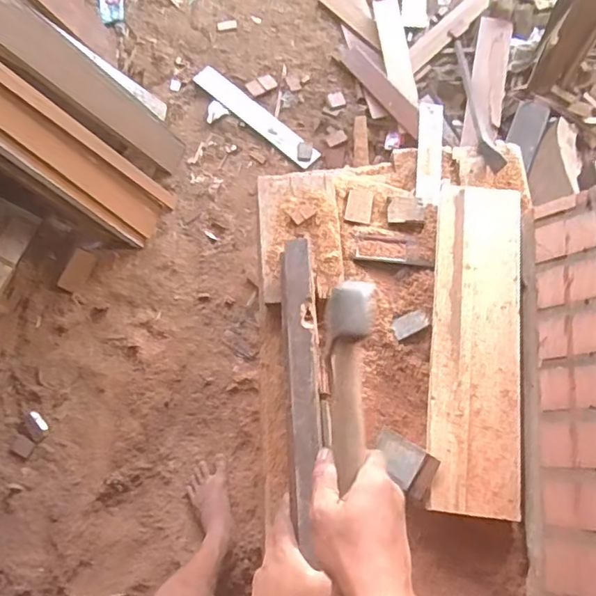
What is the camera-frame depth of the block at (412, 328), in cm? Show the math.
Opposite edges: (393, 333), (429, 316)
True size parallel to the image plane: about 5.5 cm
Size in the image = sqrt((429 - 393)^2 + (333 - 316)^2) = 40 px
Focal length: about 540 px
Distance from the camera = focal length * true size / size in the image = 540 * 5.5 / 40 = 74.2 cm
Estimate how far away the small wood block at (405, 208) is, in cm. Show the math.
Opposite edges: (386, 210), (425, 210)
True size parallel to the image plane: about 5.7 cm
Size in the image = 425 - 386 = 39 px
Distance from the camera = focal length * true size / size in the image = 540 * 5.7 / 39 = 78.9 cm
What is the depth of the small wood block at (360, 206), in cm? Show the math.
Opposite edges: (361, 189), (356, 223)
True size parallel to the image plane: about 5.3 cm
Size in the image = sqrt((361 - 356)^2 + (223 - 189)^2) = 34 px
Distance from the camera = focal length * true size / size in the image = 540 * 5.3 / 34 = 84.2 cm
